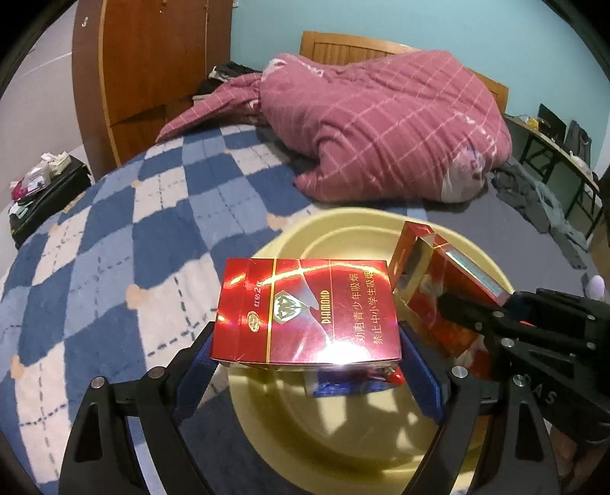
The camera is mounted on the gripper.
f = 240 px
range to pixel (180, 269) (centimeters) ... 21.2
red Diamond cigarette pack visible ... yes
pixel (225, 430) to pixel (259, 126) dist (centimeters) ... 66.1
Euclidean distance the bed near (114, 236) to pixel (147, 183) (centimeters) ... 14.1
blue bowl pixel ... blue bowl not found
